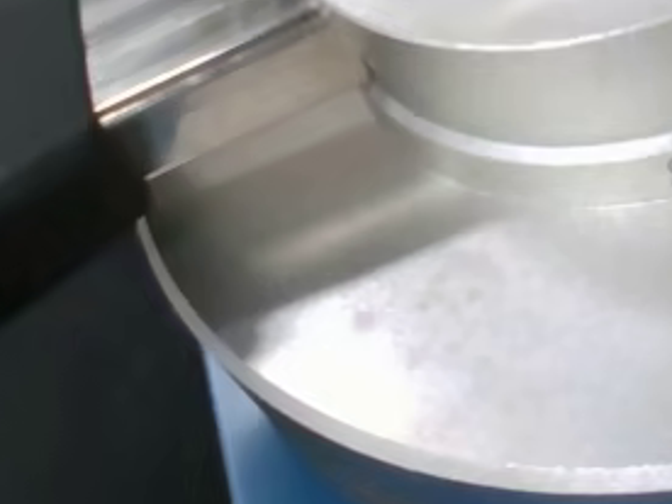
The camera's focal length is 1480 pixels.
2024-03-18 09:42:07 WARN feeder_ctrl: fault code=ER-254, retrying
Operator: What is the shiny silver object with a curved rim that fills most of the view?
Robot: A round metal bowl or tray
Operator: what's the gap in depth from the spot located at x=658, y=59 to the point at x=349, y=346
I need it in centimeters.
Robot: 2
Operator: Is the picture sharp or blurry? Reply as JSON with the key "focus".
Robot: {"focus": "blurry"}
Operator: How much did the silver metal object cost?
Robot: Can't tell from the photo
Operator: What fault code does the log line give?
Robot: ER-254
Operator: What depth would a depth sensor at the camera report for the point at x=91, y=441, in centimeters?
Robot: 31
